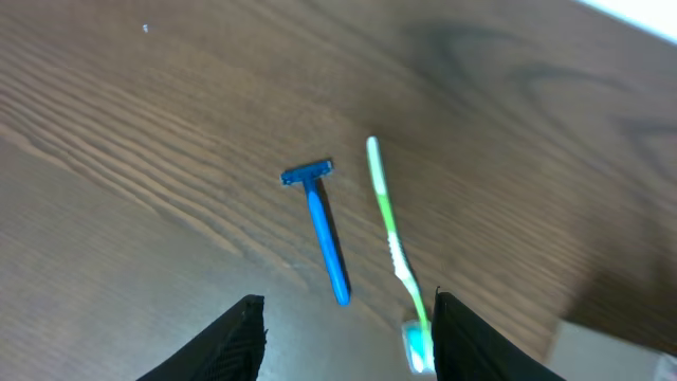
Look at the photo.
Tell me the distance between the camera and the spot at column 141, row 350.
Around 26.5 centimetres

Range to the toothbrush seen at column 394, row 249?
Around 27.4 centimetres

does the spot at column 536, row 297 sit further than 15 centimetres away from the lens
Yes

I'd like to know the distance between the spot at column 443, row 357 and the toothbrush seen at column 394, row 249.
Around 20.0 centimetres

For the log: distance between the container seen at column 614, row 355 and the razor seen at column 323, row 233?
Around 21.1 centimetres

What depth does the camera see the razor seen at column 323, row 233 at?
Around 26.9 centimetres

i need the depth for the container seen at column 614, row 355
Around 22.1 centimetres

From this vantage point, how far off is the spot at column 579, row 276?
Around 28.7 centimetres

